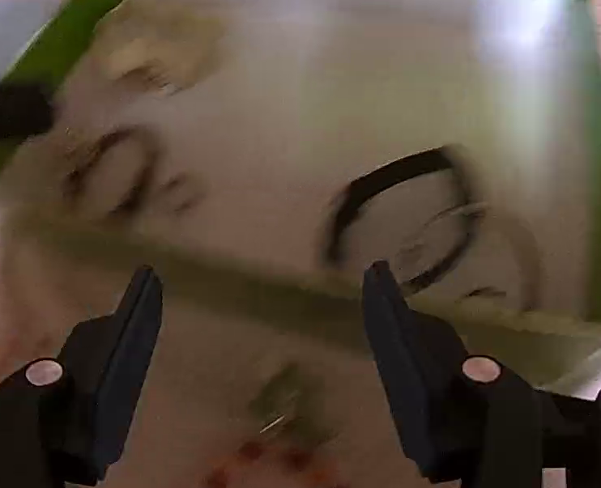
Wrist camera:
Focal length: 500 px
<question>Camera distance of the spot at (279, 242)? Tell me briefly.</question>
<answer>Around 229 mm.</answer>
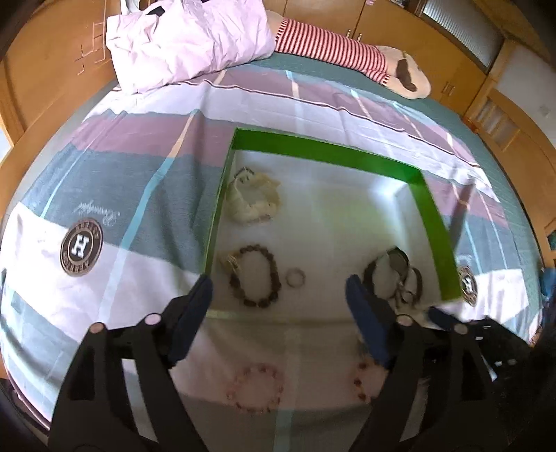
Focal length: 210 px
<question>Camera distance of the spot at (412, 95)? Tell me briefly.</question>
<answer>Around 696 mm.</answer>
